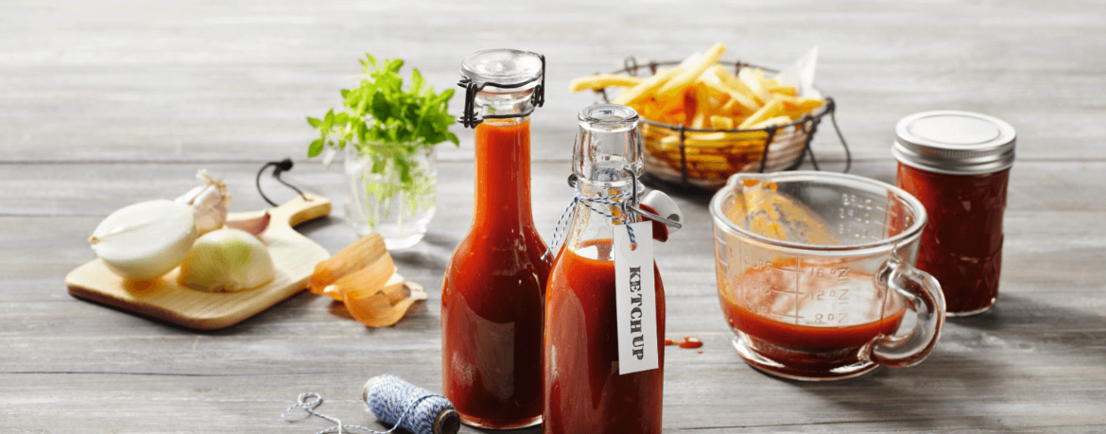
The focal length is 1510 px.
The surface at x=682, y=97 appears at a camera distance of 123.2 centimetres.
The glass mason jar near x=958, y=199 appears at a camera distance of 99.3 centimetres.
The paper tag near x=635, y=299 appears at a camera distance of 80.9 centimetres.
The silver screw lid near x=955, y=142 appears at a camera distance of 98.9 centimetres.
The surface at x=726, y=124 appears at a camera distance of 120.8 centimetres.
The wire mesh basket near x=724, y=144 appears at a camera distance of 120.3 centimetres.
